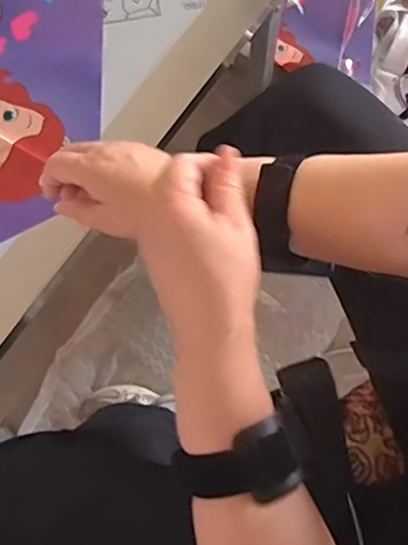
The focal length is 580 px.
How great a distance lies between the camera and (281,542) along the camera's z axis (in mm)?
300

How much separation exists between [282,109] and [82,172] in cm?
25.6

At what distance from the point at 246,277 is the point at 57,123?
383 mm

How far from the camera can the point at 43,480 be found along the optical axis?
579 millimetres

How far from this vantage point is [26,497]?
567 mm

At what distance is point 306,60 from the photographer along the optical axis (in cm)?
94.0

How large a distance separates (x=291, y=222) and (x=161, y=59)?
0.33 meters

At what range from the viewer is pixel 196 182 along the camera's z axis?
0.35m

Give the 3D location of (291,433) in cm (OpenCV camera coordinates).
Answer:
(4.9, 8.7, 33.6)

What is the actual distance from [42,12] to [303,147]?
0.35 metres

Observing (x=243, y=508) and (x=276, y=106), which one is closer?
(x=243, y=508)

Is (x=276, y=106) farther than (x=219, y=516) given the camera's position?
Yes

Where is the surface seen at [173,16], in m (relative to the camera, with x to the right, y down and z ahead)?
(-0.036, -0.296, 0.635)

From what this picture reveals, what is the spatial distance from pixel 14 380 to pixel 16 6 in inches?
24.55

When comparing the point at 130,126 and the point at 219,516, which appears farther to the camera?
the point at 130,126

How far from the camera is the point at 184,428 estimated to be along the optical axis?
1.061 feet

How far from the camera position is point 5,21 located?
641mm

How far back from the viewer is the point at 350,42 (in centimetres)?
96.1

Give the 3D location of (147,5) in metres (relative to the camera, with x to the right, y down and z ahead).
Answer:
(-0.066, -0.311, 0.637)

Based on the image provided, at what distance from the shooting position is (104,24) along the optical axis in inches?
24.92

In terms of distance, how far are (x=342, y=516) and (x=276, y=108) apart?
397mm
